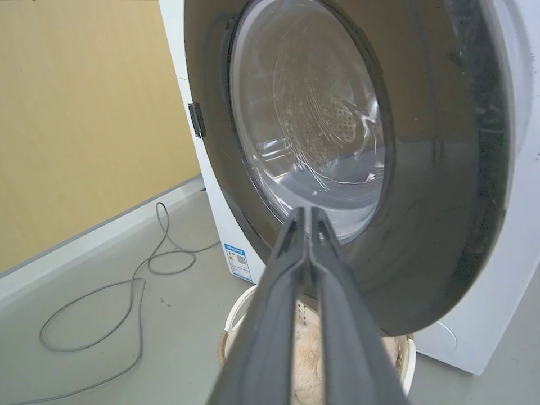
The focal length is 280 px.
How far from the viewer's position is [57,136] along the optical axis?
0.899m

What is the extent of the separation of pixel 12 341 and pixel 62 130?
0.598m

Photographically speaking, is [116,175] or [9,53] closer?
[9,53]

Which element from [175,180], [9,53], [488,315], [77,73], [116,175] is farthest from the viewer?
[175,180]

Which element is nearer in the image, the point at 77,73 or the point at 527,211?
the point at 527,211

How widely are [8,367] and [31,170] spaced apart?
52.7cm

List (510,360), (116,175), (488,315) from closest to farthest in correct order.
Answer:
(488,315) → (510,360) → (116,175)

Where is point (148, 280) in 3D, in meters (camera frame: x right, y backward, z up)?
(-0.367, -0.883, -0.237)

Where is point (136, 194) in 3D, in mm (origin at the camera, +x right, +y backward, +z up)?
(-517, -1141, 30)

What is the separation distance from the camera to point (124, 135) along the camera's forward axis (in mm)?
1047

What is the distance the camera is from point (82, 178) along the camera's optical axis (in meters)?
0.986

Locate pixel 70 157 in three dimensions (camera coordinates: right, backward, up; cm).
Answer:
(-63.3, -94.1, 14.3)

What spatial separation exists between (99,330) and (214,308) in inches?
11.52

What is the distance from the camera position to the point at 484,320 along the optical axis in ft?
1.300

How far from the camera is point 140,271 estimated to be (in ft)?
3.027

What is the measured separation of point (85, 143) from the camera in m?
0.963

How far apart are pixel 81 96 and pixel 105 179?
279 mm

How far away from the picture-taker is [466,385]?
1.562 ft

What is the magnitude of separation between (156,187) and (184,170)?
0.142m

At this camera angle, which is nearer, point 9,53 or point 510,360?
point 510,360

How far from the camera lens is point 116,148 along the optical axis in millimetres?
1039

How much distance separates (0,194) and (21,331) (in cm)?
38.3

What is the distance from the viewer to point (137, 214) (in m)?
1.163
